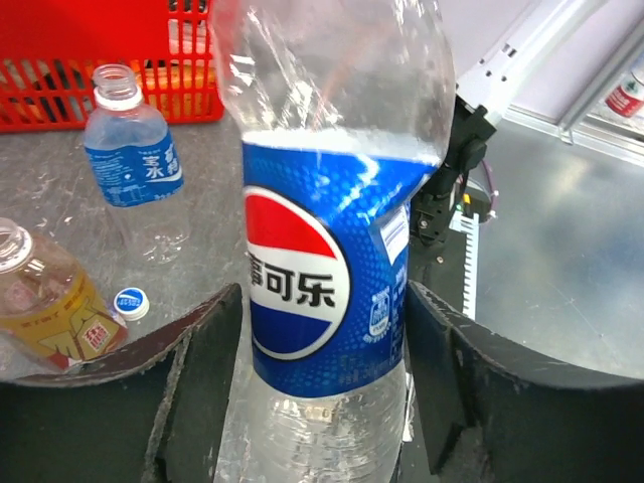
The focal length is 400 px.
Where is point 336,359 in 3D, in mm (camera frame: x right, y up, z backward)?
(3, -35, -117)

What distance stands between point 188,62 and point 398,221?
1.521ft

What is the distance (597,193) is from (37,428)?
2.614 feet

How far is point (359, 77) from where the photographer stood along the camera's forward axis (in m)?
0.099

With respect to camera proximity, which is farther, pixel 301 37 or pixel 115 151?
pixel 115 151

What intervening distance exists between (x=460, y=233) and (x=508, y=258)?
2.85 inches

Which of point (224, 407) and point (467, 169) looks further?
point (467, 169)

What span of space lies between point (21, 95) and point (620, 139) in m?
1.001

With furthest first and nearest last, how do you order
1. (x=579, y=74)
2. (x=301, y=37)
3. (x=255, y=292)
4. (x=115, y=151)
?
(x=579, y=74)
(x=115, y=151)
(x=255, y=292)
(x=301, y=37)

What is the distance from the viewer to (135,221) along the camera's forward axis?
0.376m

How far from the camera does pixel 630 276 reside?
56.5 cm

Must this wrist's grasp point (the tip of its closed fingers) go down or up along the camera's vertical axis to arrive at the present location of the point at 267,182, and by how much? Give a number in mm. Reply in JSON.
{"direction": "up", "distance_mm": 35}

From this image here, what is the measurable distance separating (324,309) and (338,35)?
72 mm

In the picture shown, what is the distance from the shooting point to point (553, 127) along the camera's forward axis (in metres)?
0.757

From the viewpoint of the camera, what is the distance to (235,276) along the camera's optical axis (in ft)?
1.446

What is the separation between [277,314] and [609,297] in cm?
58.0

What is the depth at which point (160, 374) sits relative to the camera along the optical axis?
0.240 feet

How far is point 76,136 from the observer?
0.509 meters

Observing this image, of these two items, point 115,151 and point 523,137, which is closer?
point 115,151

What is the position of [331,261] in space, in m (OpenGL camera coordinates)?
(0.001, -0.005, -0.106)

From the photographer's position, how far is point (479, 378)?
0.266 ft

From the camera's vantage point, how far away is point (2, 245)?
0.224m

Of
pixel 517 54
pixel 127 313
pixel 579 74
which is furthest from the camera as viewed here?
pixel 579 74

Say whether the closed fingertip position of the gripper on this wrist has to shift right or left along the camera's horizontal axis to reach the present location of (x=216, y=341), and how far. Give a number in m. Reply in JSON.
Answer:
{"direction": "left", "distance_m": 0.030}

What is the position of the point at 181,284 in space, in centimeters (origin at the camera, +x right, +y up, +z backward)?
(-15.7, -4.5, -42.2)

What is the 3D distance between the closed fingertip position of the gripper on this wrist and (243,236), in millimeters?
340

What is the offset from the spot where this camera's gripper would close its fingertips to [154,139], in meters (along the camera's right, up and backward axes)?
(-0.139, 0.103, -0.168)
